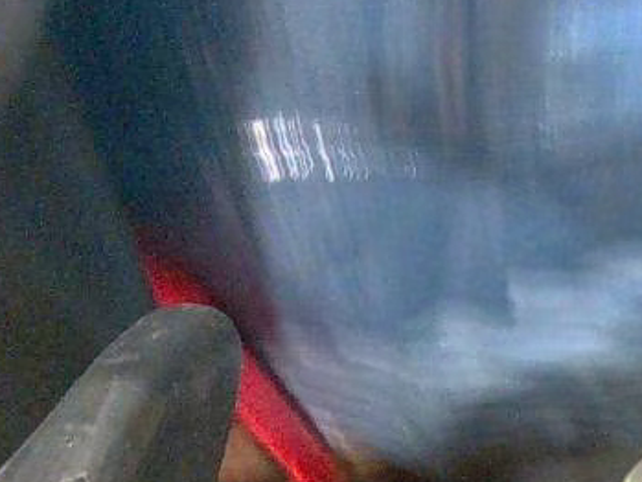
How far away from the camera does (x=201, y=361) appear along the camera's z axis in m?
0.088

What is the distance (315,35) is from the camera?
0.318 meters

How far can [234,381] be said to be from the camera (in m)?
0.105

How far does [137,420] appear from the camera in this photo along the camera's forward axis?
6.9 cm

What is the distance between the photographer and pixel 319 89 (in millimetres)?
341

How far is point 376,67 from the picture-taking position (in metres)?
0.329

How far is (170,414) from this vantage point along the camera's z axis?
2.92 inches
